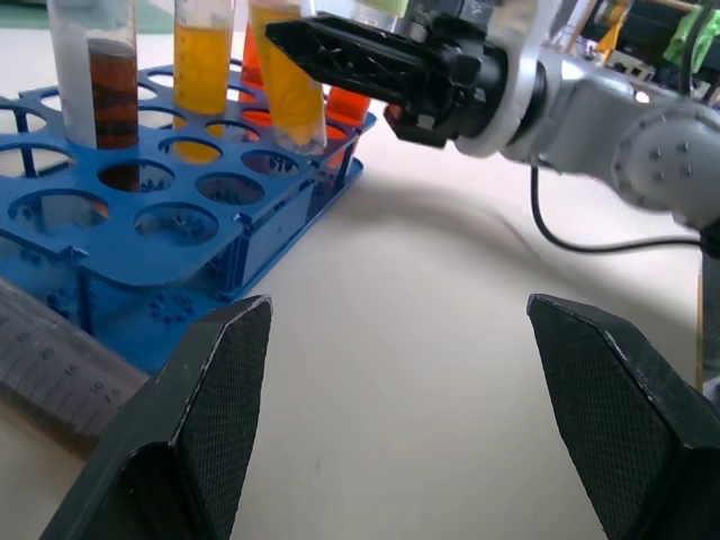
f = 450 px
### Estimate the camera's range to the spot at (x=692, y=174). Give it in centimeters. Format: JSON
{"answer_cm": 22.2}

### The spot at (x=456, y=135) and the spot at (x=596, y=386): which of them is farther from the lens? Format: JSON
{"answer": "spot at (x=456, y=135)"}

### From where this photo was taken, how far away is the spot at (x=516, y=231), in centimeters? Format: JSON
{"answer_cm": 35.5}

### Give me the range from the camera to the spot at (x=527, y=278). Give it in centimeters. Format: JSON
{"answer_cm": 30.1}

